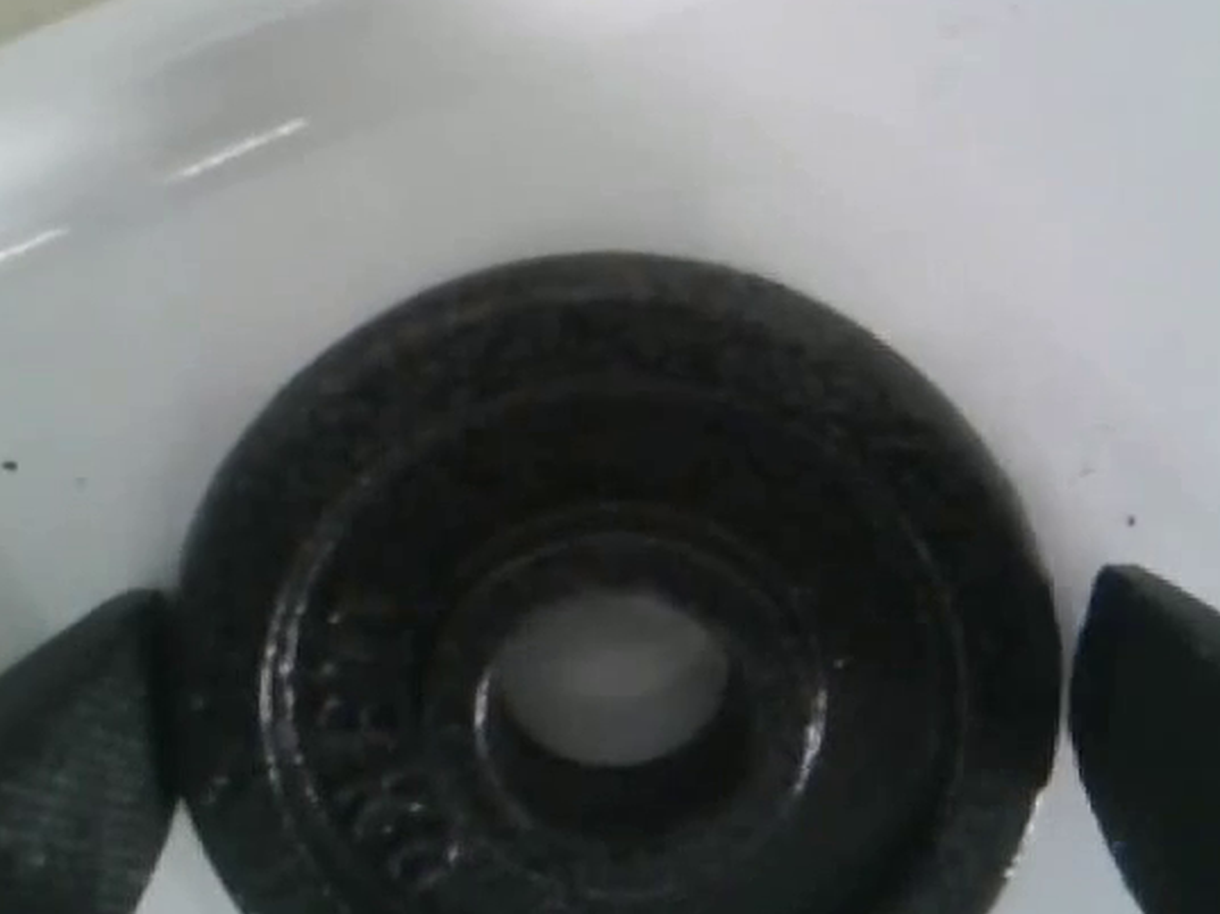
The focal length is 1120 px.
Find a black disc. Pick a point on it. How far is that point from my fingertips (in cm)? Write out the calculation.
Where the fingertips would meet: at (627, 655), depth ≈ 12.0 cm
Black disc: at (548, 433), depth ≈ 10.1 cm
Ahead = object depth - fingertip depth = 10.1 - 12.0 = -1.9 cm
Right of the fingertips ≈ -0.7 cm
Down from the fingertips ≈ -2.5 cm
Straight-line distance = √(ahead² + right² + down²) = √((-1.9)² + (-0.7)² + (-2.5)²) = 3.2 cm
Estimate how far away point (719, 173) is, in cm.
11.6
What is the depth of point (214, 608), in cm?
10.1
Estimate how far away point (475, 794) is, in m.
0.102
